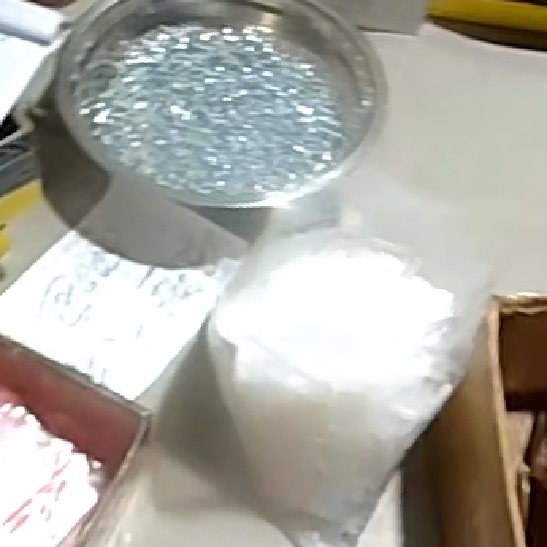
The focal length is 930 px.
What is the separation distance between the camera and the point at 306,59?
2.603ft

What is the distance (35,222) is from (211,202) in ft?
0.431

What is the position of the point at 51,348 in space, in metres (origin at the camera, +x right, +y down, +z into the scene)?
(-0.152, 0.049, 0.636)

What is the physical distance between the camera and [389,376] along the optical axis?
0.568 m

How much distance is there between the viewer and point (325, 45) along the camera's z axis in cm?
72.5

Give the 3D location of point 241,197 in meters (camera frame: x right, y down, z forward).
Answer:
(-0.024, -0.058, 0.695)

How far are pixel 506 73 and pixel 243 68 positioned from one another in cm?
27.3

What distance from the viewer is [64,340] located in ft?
2.106

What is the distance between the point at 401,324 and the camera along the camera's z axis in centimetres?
58.7

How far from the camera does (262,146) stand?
29.00 inches

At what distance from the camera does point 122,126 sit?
719mm

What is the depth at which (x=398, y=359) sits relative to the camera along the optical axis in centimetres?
57.5

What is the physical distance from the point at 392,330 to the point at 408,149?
363 mm

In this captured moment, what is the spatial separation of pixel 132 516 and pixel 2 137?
0.795 ft

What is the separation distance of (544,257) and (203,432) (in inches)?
13.99

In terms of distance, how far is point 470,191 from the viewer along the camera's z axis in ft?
2.894

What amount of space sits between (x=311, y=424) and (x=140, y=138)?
29.1 centimetres

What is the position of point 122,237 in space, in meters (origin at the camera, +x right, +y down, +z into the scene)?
(-0.113, -0.028, 0.689)
